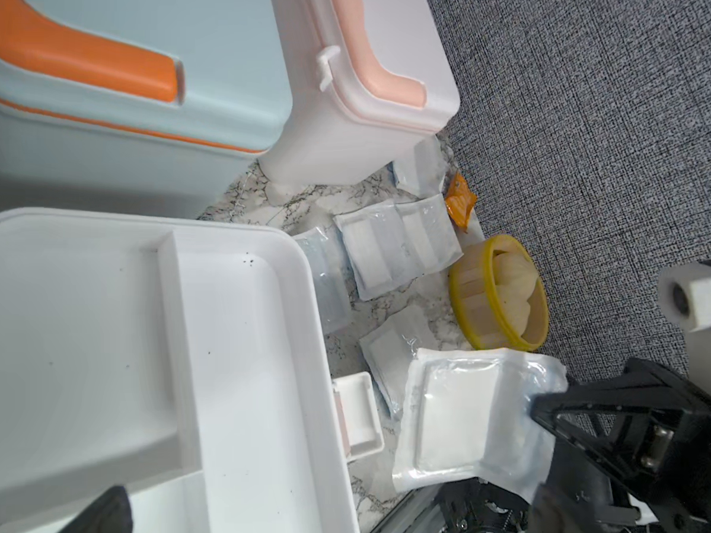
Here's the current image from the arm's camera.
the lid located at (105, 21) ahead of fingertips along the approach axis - 13.1 cm.
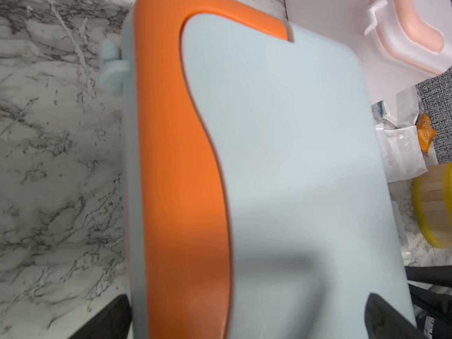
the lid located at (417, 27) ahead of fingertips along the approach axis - 20.9 cm.
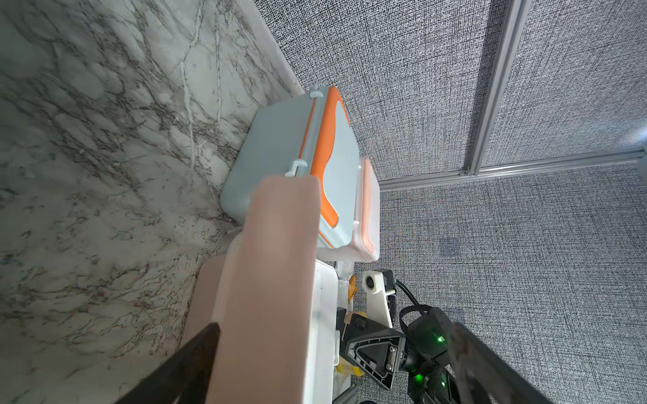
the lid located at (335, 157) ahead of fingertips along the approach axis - 25.9 cm.
